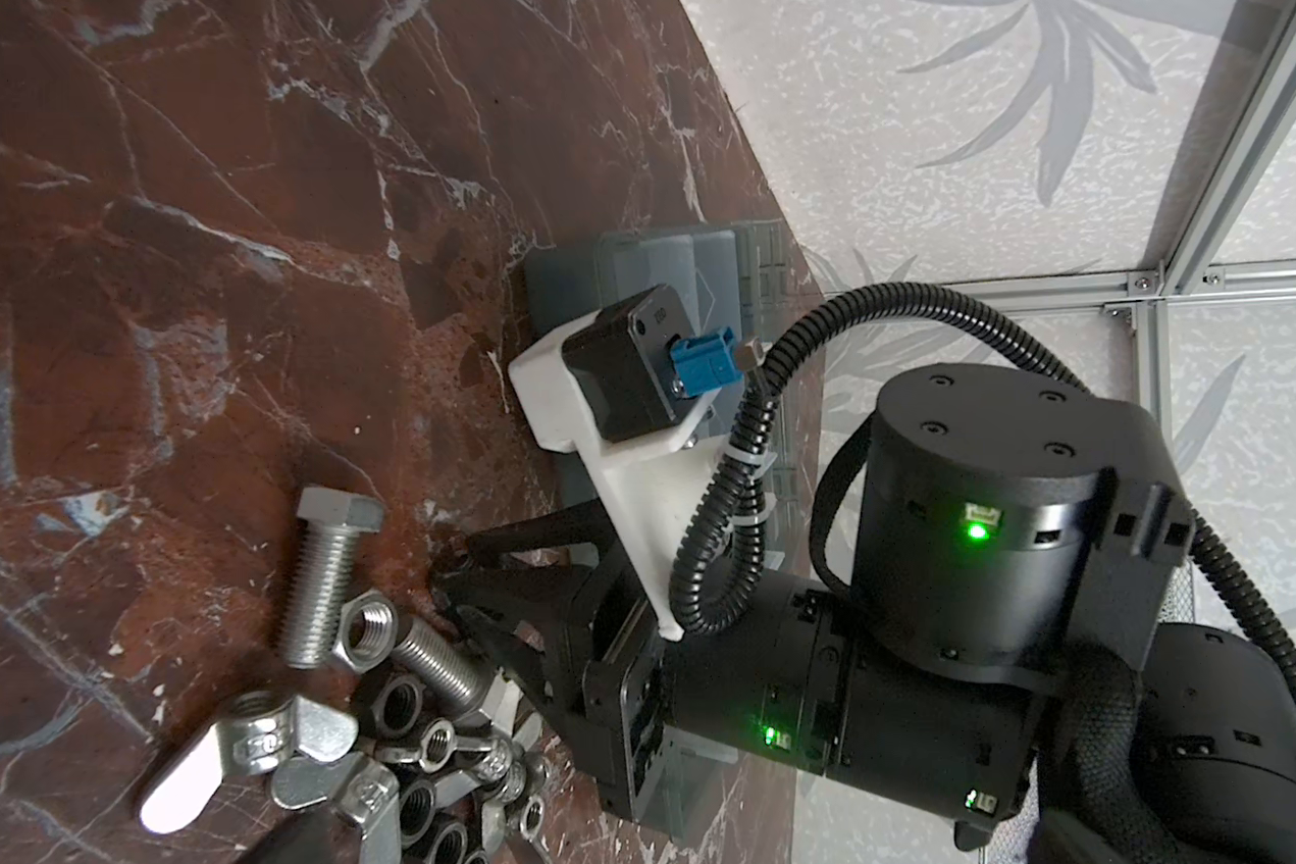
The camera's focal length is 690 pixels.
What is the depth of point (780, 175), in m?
0.695
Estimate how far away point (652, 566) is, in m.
0.197
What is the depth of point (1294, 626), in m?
0.697
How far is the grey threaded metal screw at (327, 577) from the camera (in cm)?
19.3
